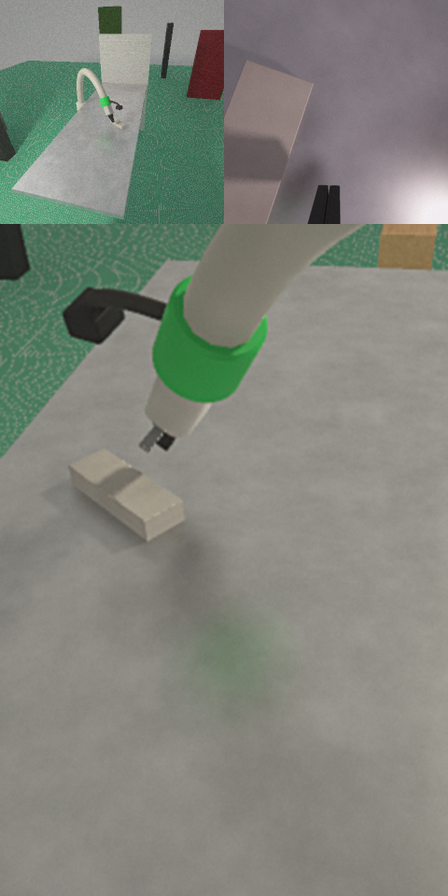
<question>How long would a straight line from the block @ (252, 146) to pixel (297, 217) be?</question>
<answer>Around 2.5 in.</answer>
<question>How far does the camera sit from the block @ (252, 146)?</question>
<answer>Roughly 4.8 in from the viewpoint.</answer>
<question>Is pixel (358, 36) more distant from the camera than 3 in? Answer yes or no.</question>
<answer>yes</answer>
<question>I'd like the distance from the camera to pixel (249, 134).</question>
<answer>The depth is 4.8 in.</answer>
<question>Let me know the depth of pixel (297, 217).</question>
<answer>5.7 in.</answer>
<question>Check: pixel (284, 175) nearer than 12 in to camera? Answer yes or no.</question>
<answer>yes</answer>
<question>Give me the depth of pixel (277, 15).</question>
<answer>Roughly 6.0 in.</answer>
